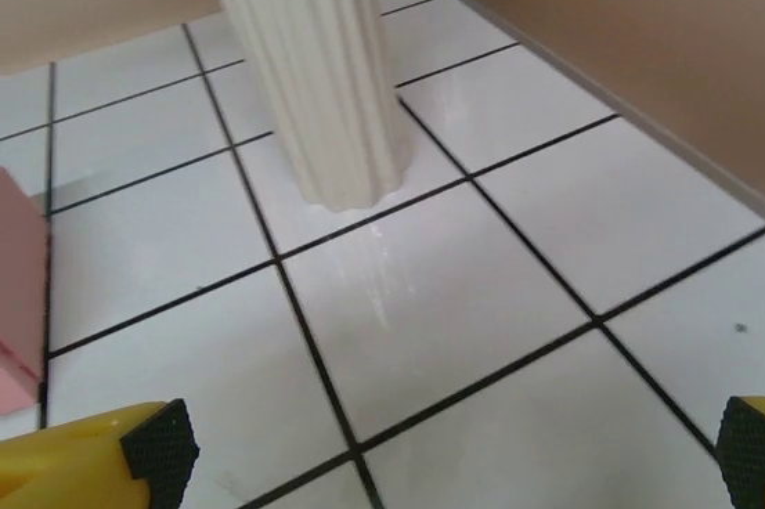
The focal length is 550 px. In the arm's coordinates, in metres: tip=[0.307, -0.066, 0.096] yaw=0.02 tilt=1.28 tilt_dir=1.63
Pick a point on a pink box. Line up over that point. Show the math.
Pink box: at (22, 226)
Spot straight below the gripper: below the image
Error right in the image ≈ -0.203 m
Error up in the image ≈ 0.138 m
Image right, in the arm's axes = (cos(yaw), sin(yaw)) = (cos(0.02), sin(0.02)) = (1.000, 0.020)
Image up, in the arm's axes = (-sin(yaw), cos(yaw)) = (-0.020, 1.000)
Move = error right * image right + error up * image up = -0.203 * (1.000, 0.020) + 0.138 * (-0.020, 1.000) = (-0.206, 0.134) m
New position = tip + move = (0.307, -0.066) + (-0.206, 0.134) = (0.101, 0.068) m
Length of the move = sqrt((-0.206)^2 + 0.134^2) = 0.246 m
Lined up already (within 0.02 m)? 0.246 >= 0.02, so no
